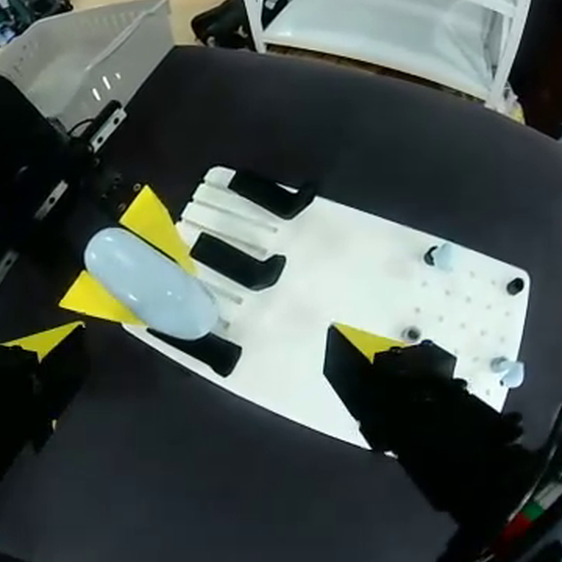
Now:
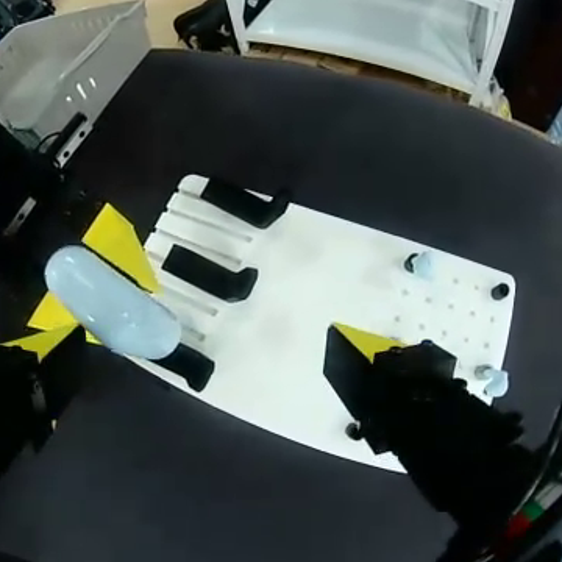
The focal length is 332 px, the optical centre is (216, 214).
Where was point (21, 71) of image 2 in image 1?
[42, 64]
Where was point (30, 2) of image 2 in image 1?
out of view
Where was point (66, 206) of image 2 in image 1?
[101, 190]
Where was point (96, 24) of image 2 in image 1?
[119, 19]
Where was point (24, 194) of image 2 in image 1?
[56, 177]
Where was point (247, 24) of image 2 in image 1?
[265, 25]
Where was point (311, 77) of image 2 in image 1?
[332, 75]
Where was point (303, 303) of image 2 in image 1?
[327, 293]
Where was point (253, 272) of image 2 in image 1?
[281, 259]
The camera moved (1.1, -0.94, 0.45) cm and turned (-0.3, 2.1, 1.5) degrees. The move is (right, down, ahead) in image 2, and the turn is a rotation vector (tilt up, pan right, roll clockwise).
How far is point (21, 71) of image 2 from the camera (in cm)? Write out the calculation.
Same point in image 1: (42, 64)
Lens distortion: too large to triangulate
Depth by eye ≈ 50.9 cm
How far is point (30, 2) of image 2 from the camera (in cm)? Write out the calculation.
Same point in image 1: out of view, so can't triangulate
Depth by eye ≈ 187.4 cm
